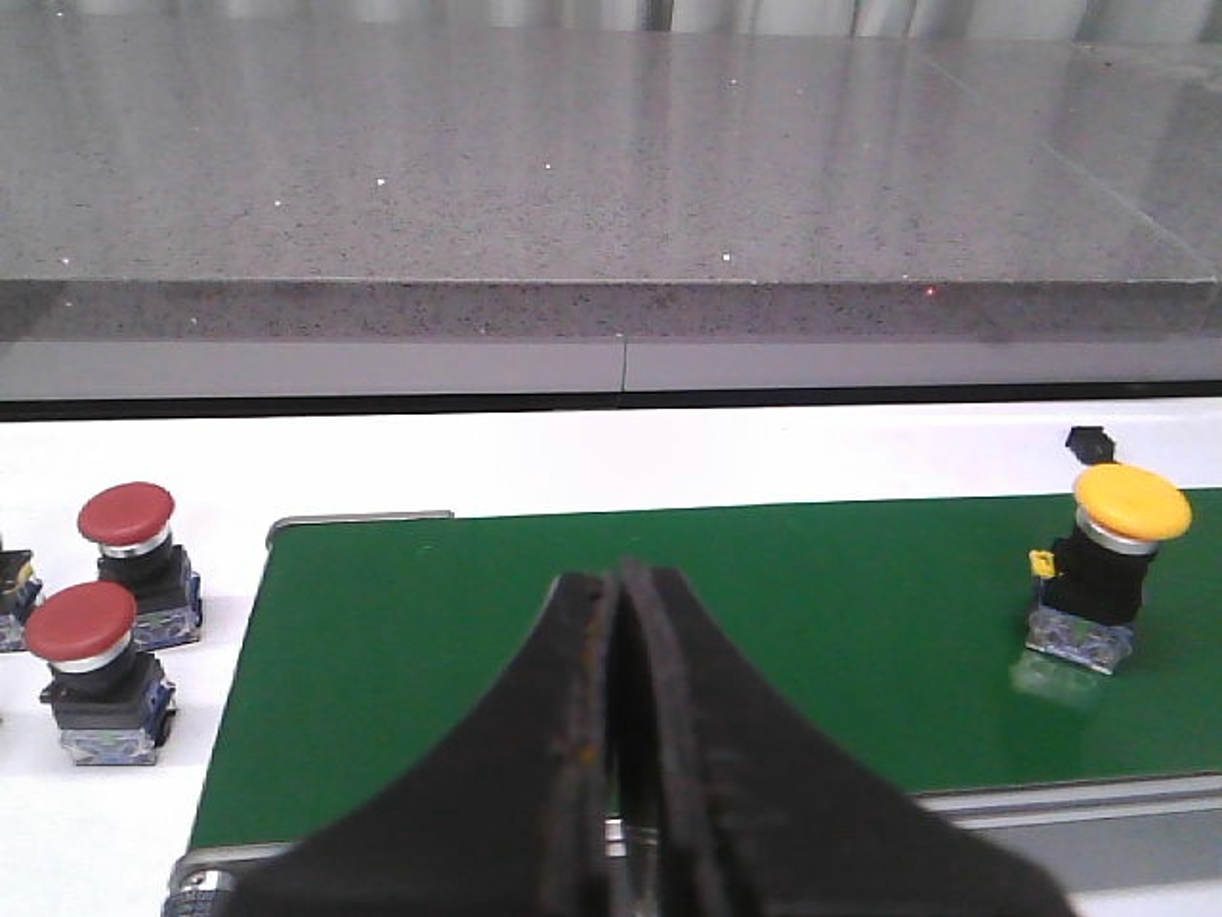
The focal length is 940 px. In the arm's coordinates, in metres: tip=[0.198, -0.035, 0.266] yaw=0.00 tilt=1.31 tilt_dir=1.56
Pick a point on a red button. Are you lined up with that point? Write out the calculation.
Red button: pixel (125, 514)
Where the gripper would land if lowered vertically: below the image
Error right in the image ~ -0.196 m
Error up in the image ~ 0.231 m
Image right, in the arm's axes = (cos(yaw), sin(yaw)) = (cos(0.00), sin(0.00)) = (1.000, 0.000)
Image up, in the arm's axes = (-sin(yaw), cos(yaw)) = (0.000, 1.000)
Move = error right * image right + error up * image up = -0.196 * (1.000, 0.000) + 0.231 * (0.000, 1.000) = (-0.196, 0.231) m
Goal = tip + move = (0.198, -0.035) + (-0.196, 0.231) = (0.002, 0.196) m
Distance to move = sqrt((-0.196)**2 + 0.231**2) = 0.303 m
Lined up (within 0.02 m)? 0.303 >= 0.02, so no
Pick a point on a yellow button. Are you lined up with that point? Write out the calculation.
Yellow button: pixel (1131, 501)
Where the gripper would land if lowered vertically: below the image
Error right in the image ~ 0.199 m
Error up in the image ~ 0.189 m
Image right, in the arm's axes = (cos(yaw), sin(yaw)) = (cos(0.00), sin(0.00)) = (1.000, 0.000)
Image up, in the arm's axes = (-sin(yaw), cos(yaw)) = (0.000, 1.000)
Move = error right * image right + error up * image up = 0.199 * (1.000, 0.000) + 0.189 * (0.000, 1.000) = (0.199, 0.189) m
Goal = tip + move = (0.198, -0.035) + (0.199, 0.189) = (0.397, 0.154) m
Distance to move = sqrt(0.199**2 + 0.189**2) = 0.274 m
Lined up (within 0.02 m)? 0.274 >= 0.02, so no
